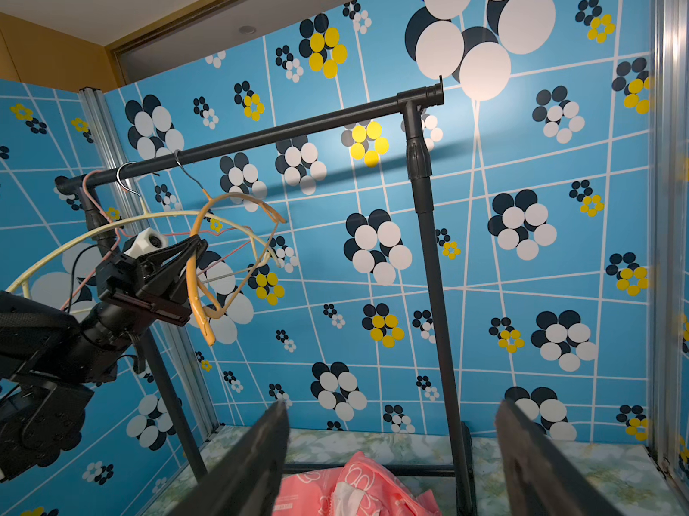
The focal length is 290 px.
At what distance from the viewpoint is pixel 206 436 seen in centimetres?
101.4

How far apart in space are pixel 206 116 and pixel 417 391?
0.831 meters

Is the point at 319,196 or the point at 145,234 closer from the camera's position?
the point at 145,234

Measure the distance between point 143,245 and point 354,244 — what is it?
389 mm

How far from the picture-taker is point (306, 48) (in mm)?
618

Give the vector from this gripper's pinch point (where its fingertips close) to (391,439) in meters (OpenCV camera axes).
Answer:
(0.114, 0.395, 0.658)

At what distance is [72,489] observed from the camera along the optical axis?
751 mm

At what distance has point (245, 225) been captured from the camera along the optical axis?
792mm

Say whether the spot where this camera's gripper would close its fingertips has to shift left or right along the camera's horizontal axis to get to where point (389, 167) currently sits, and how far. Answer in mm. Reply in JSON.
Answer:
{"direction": "right", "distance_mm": 88}

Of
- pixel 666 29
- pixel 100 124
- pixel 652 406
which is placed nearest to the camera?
pixel 666 29

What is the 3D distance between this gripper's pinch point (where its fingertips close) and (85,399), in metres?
0.429

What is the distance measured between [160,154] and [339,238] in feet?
1.742

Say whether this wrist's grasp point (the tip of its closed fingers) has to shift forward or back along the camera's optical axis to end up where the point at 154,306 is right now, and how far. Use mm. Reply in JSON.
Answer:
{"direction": "forward", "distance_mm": 302}

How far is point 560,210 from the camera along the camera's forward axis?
50.6 cm

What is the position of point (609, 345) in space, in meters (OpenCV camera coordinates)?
(0.554, 0.173, 0.534)

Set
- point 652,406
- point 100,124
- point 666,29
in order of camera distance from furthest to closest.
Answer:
point 100,124 > point 652,406 > point 666,29

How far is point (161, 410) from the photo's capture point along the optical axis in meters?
0.919

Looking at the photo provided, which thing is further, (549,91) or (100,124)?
(100,124)

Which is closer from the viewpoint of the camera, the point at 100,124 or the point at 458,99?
the point at 458,99

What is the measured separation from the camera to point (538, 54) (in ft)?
1.510

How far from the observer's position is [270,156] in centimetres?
71.4

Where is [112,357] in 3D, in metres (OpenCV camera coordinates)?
(-0.287, 0.117, 0.410)

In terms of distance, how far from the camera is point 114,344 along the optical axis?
15.83 inches

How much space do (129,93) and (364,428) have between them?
1.040 m

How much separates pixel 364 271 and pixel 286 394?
464 mm

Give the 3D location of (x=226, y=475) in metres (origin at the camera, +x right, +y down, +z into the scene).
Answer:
(-0.029, 0.051, 0.078)

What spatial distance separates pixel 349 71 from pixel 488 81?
27.8 centimetres
